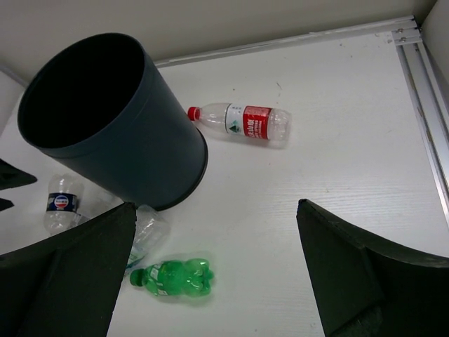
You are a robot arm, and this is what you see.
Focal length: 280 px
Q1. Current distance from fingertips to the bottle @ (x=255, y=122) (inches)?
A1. 16.3 inches

